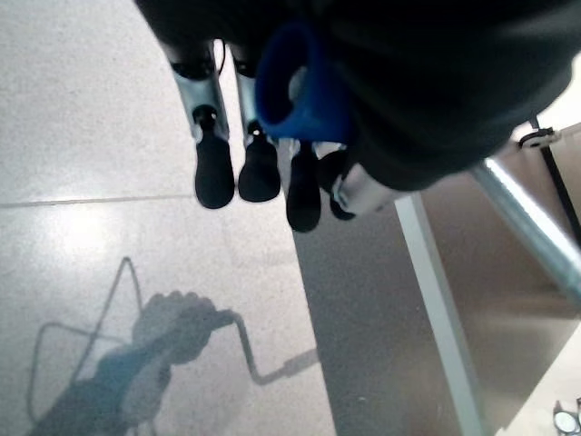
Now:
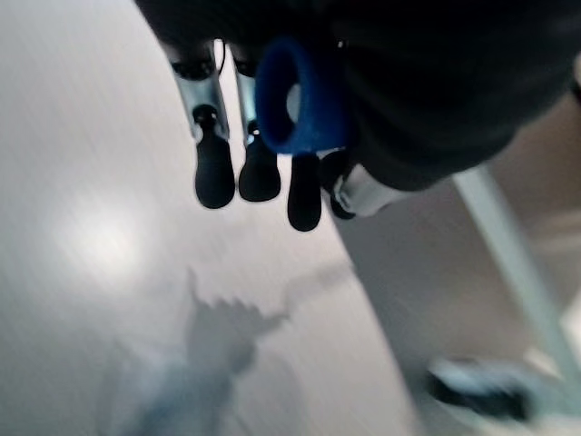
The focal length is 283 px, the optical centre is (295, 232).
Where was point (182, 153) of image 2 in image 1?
[182, 238]
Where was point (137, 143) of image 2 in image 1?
[142, 225]
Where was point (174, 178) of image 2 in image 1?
[169, 263]
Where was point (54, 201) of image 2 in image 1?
[50, 281]
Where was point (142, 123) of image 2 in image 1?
[151, 204]
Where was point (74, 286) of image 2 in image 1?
[52, 372]
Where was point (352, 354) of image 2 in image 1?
out of view
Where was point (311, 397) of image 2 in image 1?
out of view
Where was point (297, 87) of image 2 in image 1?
on the gripper
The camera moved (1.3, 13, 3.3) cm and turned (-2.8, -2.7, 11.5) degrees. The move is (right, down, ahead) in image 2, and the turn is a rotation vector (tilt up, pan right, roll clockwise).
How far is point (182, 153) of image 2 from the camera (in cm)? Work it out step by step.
Same point in image 1: (182, 238)
Lens distortion: small
With the camera's turn undone = (182, 238) rotated by (2.8, 2.7, -11.5) degrees = (199, 245)
Parallax in y = 245 - 153 = 92 px
Pixels from centre = 245 - 232 = 13 px
Depth = (focal length * move down - pixels from centre * move ahead) / parallax = (283 * 13 - 13 * 3.3) / 92 = (3679 - 42.9) / 92 = 3636.1 / 92 = 39.5 cm
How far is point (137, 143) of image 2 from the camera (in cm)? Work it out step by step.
Same point in image 1: (142, 225)
Lens distortion: small
With the camera's turn undone = (142, 225) rotated by (2.8, 2.7, -11.5) degrees = (159, 240)
Parallax in y = 240 - 143 = 97 px
Pixels from centre = 240 - 232 = 8 px
Depth = (focal length * move down - pixels from centre * move ahead) / parallax = (283 * 13 - 8 * 3.3) / 97 = (3679 - 26.4) / 97 = 3652.6 / 97 = 37.7 cm
